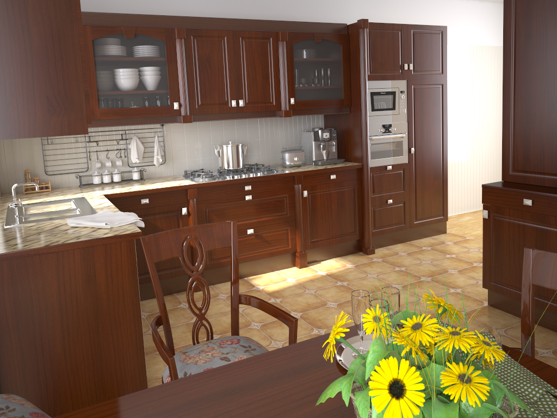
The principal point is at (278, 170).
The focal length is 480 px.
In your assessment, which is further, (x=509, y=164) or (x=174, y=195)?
(x=174, y=195)

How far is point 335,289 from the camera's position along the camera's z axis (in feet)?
11.5

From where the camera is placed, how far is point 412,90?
4437mm

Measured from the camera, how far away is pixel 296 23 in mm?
3971

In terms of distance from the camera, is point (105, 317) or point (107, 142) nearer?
point (105, 317)

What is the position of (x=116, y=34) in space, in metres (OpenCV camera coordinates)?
(-1.11, -0.94, 3.31)

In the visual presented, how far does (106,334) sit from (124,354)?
0.42ft

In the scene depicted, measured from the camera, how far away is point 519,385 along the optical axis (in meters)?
0.93

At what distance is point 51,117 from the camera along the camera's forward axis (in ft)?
6.42

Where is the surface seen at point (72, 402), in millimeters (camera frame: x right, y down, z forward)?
(-890, 999, 2073)

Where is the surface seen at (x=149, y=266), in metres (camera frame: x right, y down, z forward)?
(-0.41, 0.31, 1.52)

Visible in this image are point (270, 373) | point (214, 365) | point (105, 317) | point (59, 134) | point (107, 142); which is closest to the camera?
point (270, 373)

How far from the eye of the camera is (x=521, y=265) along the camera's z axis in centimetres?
280

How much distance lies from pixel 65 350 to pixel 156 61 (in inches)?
82.7

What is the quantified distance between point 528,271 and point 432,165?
3.54 m

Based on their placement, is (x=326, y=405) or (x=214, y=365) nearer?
(x=326, y=405)

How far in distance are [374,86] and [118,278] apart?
290cm

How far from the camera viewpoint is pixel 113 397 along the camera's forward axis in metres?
2.15

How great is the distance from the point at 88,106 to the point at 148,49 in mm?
1534

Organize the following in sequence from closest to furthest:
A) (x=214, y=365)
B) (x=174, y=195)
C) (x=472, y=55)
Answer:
(x=214, y=365) < (x=174, y=195) < (x=472, y=55)

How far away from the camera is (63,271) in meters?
2.01

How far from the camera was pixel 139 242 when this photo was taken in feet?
11.1

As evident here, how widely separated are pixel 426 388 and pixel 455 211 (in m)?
5.28
